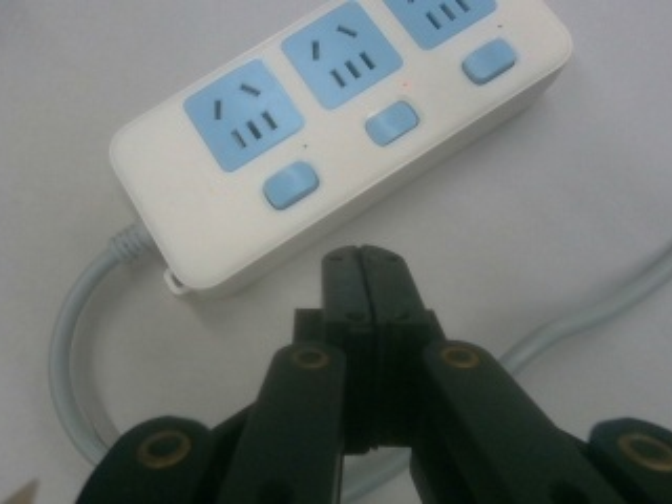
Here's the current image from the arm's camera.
### If you measured straight from the surface at [599, 143] to the surface at [391, 406] with a ruler, what would you get (centimeters)? Format: JSON
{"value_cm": 16.5}

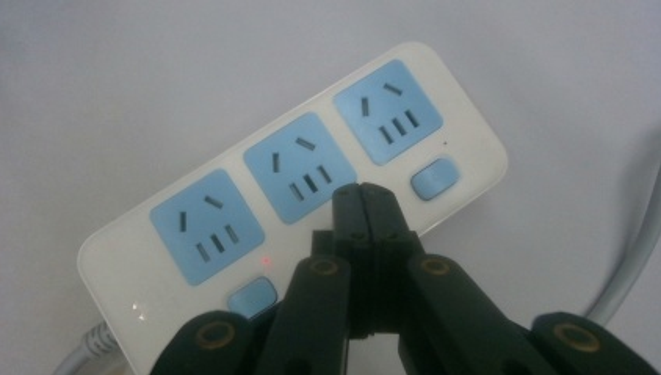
### If you measured straight from the surface at [249, 281] to the surface at [395, 262] with a ruler, what would you get (centimeters)? Format: JSON
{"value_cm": 6.9}

